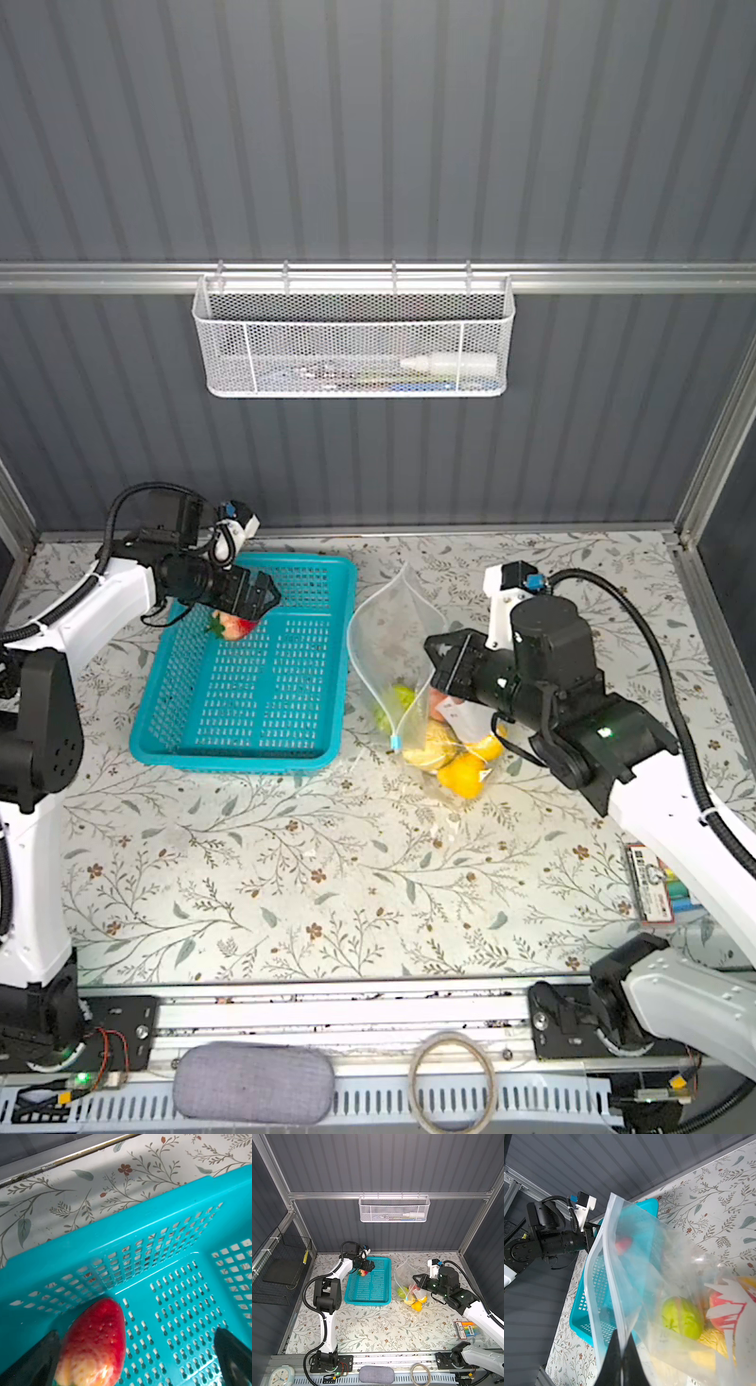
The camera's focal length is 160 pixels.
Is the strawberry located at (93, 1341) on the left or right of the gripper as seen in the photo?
left
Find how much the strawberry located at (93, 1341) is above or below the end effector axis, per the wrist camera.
down 1.6 in
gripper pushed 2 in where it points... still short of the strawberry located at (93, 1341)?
no
